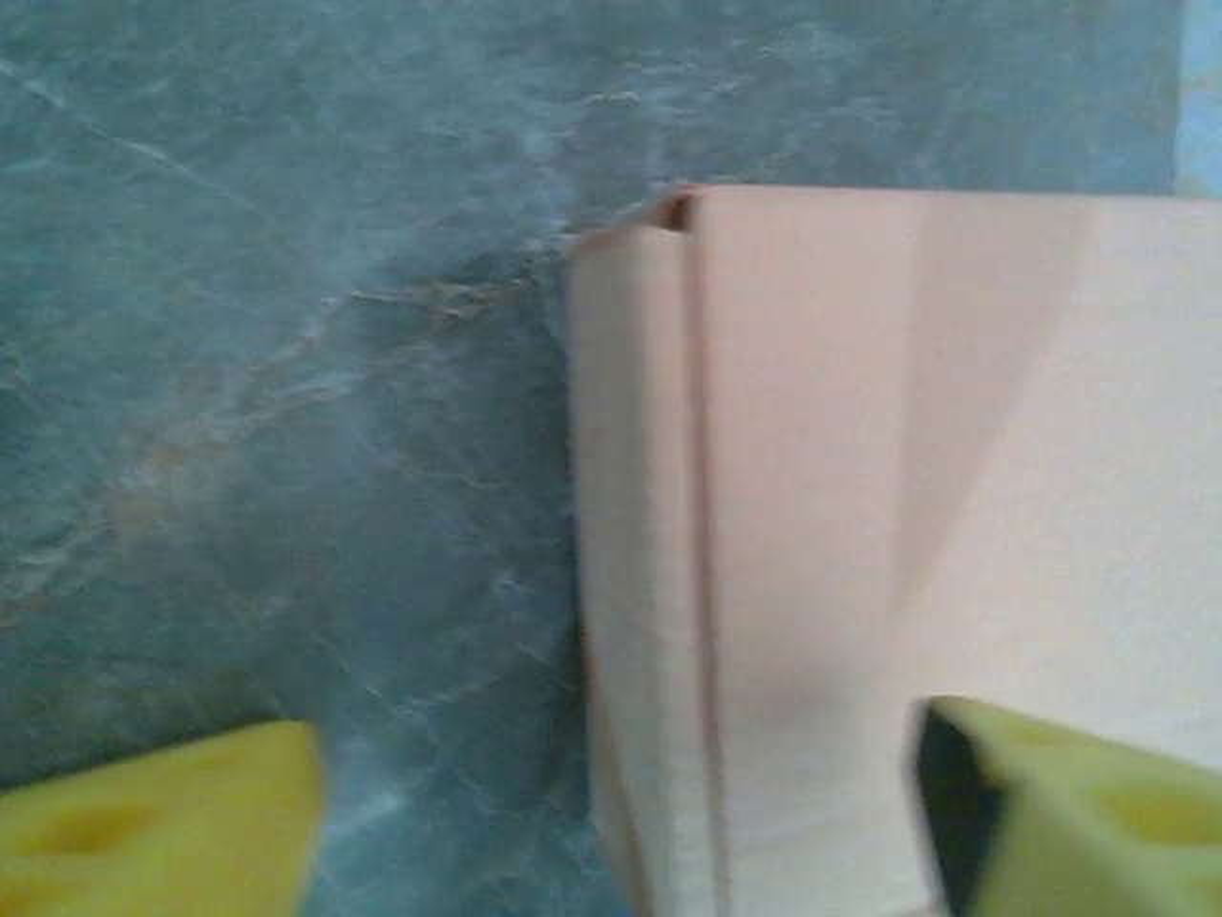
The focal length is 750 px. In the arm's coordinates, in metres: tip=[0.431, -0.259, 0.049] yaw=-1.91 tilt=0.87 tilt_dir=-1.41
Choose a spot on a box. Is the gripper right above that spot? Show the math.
Box: pixel (898, 434)
Going straight down, the gripper lands at: (466, 677)
Gap right in the image ≈ 0.032 m
Gap up in the image ≈ 0.037 m
Image right, in the arm's axes = (cos(yaw), sin(yaw)) = (cos(-1.91), sin(-1.91)) = (-0.333, -0.943)
Image up, in the arm's axes = (-sin(yaw), cos(yaw)) = (0.943, -0.333)
Move = gap right · image right + gap up · image up = 0.032 · (-0.333, -0.943) + 0.037 · (0.943, -0.333) = (0.024, -0.042) m
New position = tip + move = (0.431, -0.259) + (0.024, -0.042) = (0.455, -0.301) m
Length of the move = √(0.024² + (-0.042)²) = 0.048 m
Lined up (within 0.02 m)? 0.048 ≥ 0.02, so no
